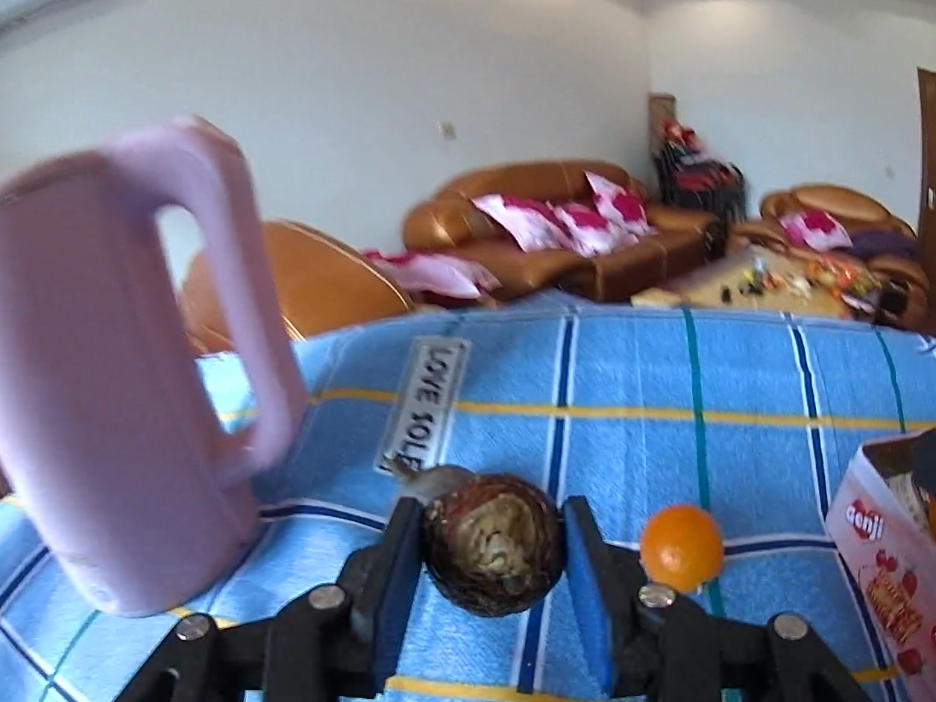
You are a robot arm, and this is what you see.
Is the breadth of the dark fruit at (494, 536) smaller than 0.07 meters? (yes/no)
yes
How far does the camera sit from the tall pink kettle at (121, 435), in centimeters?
14.6 centimeters
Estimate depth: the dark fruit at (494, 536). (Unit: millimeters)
104 millimeters
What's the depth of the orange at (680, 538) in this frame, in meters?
0.167 meters
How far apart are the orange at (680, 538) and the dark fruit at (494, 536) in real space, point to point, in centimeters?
10.2 centimeters
